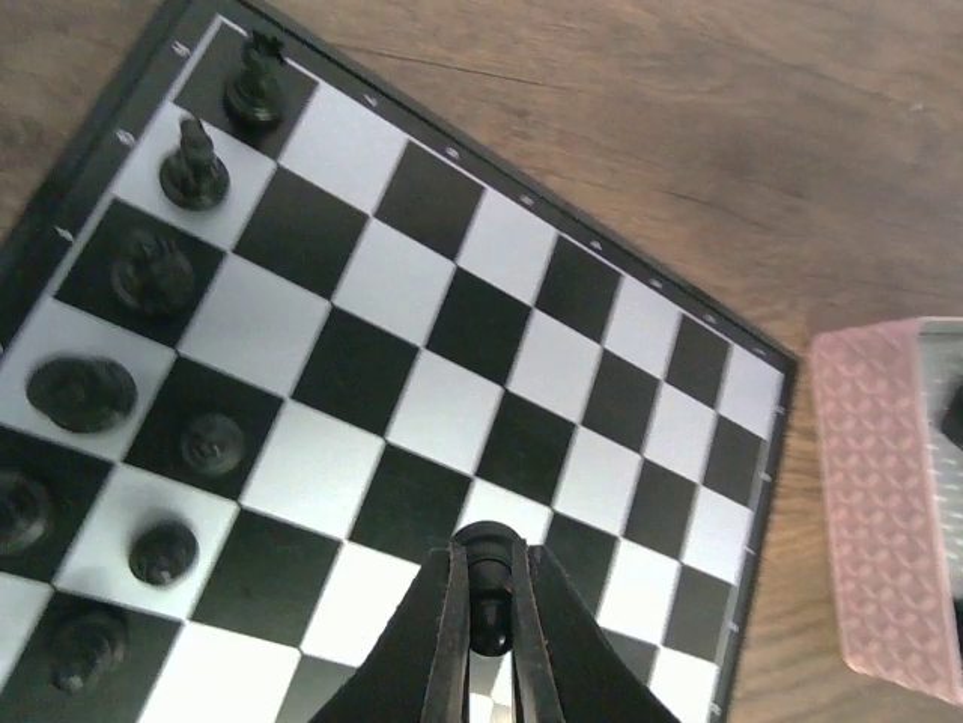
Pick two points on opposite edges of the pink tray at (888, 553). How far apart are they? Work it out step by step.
Physical size ≈ 16.5 cm
Edges: (870, 326), (901, 685)
Size in pixels = √((901 - 870)² + (685 - 326)²) = 360 px
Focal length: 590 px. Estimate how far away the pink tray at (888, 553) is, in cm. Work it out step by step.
Distance = focal length × physical size / size in pixels = 590 × 16.5 / 360 = 27.0 cm
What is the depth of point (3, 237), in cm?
15.7
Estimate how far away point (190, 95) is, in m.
0.17
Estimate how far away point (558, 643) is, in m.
0.06
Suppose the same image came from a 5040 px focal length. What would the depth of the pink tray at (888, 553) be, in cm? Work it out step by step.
Distance = focal length × physical size / size in pixels = 5040 × 16.5 / 360 = 231.0 cm
